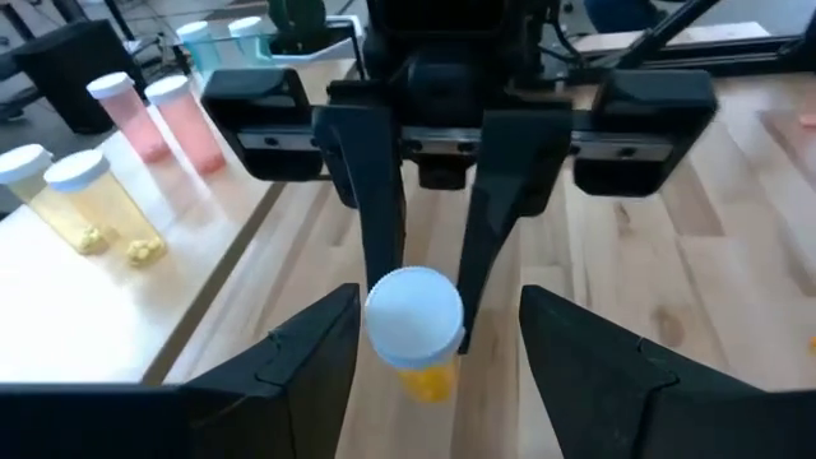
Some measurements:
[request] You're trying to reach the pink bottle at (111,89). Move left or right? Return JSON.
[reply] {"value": "left"}
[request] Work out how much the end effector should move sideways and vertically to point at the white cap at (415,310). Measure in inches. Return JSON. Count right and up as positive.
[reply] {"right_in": -0.4, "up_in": 0.0}
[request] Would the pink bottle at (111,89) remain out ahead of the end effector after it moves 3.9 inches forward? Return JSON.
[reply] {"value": true}
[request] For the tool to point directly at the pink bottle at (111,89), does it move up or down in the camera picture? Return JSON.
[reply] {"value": "up"}
